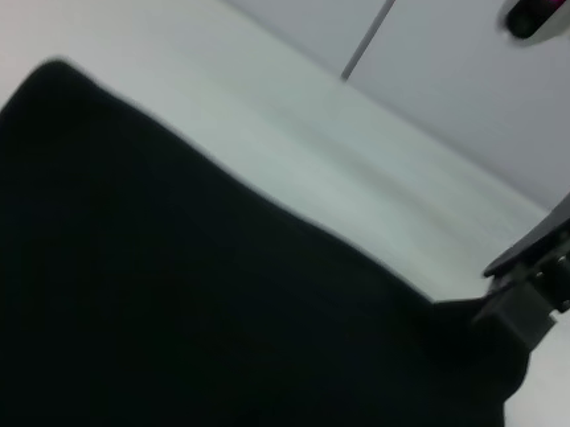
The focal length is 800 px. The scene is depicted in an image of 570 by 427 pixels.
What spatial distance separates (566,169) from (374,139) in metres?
0.206

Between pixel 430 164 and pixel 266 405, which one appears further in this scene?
pixel 430 164

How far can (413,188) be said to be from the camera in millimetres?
621

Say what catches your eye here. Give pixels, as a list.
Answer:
- black shirt [142, 344]

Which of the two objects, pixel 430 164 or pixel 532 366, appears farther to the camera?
pixel 430 164

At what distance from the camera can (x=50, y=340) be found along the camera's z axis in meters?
0.248

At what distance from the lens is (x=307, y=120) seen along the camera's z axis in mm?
630

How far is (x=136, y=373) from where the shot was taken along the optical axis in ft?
0.839

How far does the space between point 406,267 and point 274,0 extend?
439 millimetres

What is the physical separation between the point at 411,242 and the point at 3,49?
0.270 m

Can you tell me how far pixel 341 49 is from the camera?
81.5 cm

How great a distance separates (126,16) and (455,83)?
1.090ft

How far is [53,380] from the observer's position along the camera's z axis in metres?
0.236

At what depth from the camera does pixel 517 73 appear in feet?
2.508

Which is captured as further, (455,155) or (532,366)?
(455,155)

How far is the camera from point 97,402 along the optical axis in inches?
9.35

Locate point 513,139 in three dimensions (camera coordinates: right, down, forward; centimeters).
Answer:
(21.6, -7.0, 78.0)

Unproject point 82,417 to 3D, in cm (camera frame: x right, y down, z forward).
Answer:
(-5.9, 5.9, 23.1)
